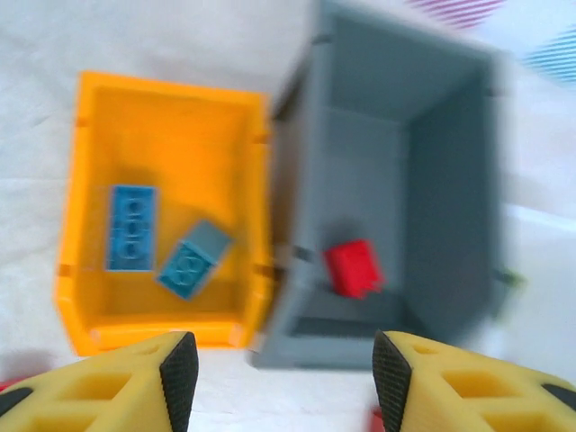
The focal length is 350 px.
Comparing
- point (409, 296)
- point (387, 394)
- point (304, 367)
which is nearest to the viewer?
point (387, 394)

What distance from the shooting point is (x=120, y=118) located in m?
0.251

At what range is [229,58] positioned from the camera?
0.330 m

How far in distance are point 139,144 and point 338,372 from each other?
10.08 inches

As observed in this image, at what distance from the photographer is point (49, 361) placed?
0.820ft

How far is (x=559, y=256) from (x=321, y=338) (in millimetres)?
323

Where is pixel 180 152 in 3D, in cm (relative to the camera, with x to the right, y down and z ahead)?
(-8.6, -5.4, 29.7)

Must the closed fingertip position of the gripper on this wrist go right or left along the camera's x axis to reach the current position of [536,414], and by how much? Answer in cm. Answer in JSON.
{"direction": "right", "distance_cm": 3.9}

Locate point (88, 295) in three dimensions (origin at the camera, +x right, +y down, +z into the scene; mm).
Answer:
(-124, 50, 223)

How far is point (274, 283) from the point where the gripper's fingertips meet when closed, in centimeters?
13.3

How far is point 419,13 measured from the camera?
0.408m

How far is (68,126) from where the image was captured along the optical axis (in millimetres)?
280

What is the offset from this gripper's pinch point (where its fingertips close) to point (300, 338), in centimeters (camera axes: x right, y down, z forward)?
(1.1, 4.8, 14.8)

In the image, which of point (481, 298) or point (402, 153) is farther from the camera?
point (402, 153)

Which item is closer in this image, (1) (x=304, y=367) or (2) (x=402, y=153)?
(1) (x=304, y=367)

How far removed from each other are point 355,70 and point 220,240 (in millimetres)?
174

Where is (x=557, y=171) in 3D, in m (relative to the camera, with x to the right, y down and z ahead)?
(0.334, -0.056, 0.425)

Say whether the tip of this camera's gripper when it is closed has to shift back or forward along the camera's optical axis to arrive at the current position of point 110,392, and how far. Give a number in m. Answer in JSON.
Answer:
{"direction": "back", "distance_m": 0.023}

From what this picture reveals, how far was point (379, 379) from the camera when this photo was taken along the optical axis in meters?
0.089

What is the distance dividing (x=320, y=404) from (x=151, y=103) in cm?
27.2

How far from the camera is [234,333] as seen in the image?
24.8 centimetres

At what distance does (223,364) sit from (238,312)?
0.171 ft

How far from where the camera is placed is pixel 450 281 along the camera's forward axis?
268mm

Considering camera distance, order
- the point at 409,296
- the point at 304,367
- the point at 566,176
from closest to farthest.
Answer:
the point at 304,367, the point at 409,296, the point at 566,176

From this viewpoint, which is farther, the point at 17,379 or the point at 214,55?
the point at 214,55

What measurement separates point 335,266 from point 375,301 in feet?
0.200

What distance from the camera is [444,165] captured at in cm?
29.7
